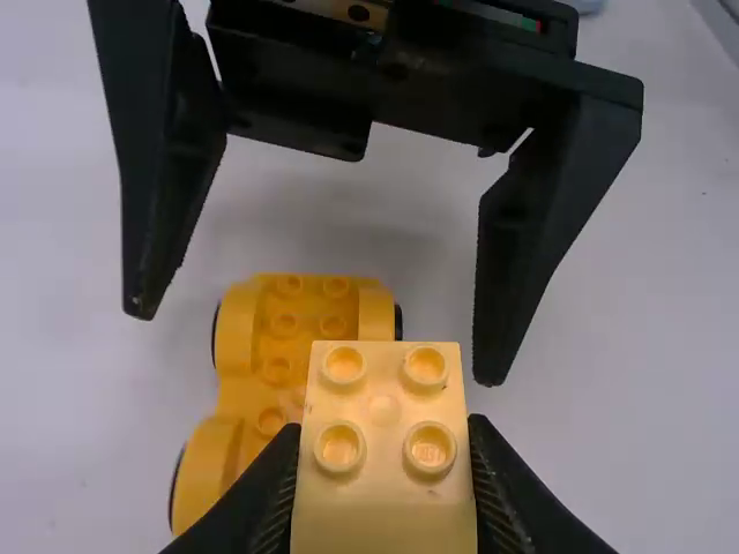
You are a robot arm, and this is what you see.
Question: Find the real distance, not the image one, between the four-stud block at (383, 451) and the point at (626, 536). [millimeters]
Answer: ~107 mm

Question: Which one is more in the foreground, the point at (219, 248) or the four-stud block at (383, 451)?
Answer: the four-stud block at (383, 451)

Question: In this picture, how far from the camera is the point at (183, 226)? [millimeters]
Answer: ~130 mm

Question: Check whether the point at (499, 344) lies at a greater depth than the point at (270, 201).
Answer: no

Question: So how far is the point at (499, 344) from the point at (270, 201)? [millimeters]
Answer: ~137 mm

